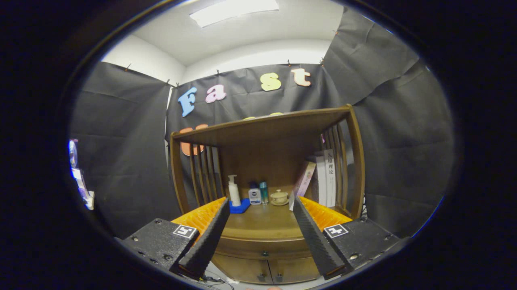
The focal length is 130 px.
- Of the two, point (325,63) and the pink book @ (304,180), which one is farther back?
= point (325,63)
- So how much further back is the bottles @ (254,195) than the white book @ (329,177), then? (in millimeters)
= 180
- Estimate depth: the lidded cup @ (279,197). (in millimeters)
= 536
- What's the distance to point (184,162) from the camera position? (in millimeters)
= 1026
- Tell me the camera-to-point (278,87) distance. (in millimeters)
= 1074
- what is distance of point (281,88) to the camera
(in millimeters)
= 1070
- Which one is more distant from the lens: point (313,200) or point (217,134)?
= point (313,200)
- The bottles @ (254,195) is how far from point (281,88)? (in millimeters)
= 1033
